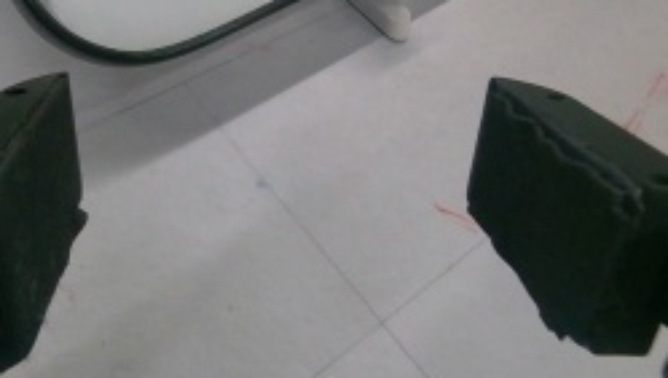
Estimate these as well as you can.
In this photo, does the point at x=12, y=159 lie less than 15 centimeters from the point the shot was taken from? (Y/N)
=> Y
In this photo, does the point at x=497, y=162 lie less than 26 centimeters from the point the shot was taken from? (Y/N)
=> Y
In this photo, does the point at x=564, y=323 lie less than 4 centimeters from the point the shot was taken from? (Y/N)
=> N
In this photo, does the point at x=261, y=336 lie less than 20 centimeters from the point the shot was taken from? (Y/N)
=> Y
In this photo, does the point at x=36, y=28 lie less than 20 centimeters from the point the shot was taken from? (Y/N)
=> Y
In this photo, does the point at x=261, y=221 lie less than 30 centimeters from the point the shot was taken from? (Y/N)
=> Y
